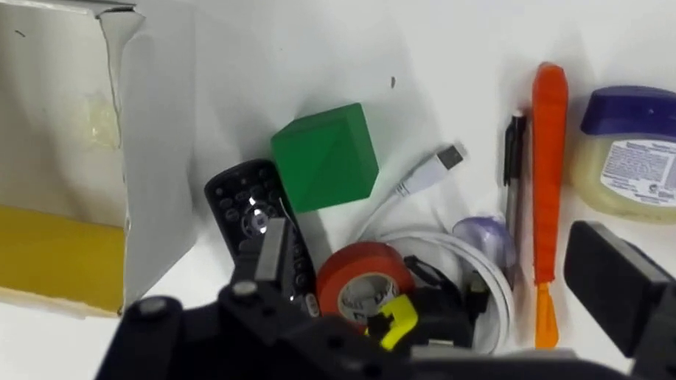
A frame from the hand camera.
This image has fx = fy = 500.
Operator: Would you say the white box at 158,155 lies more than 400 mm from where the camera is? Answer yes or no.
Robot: No
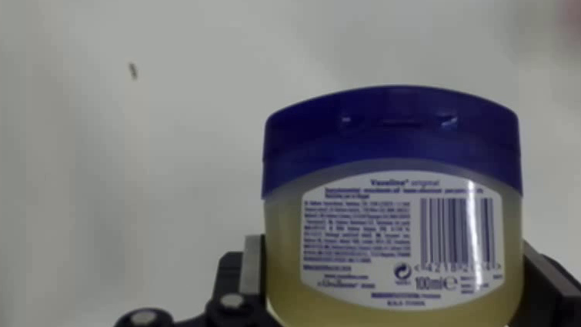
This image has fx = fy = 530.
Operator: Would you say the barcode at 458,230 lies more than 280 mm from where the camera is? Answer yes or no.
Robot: No
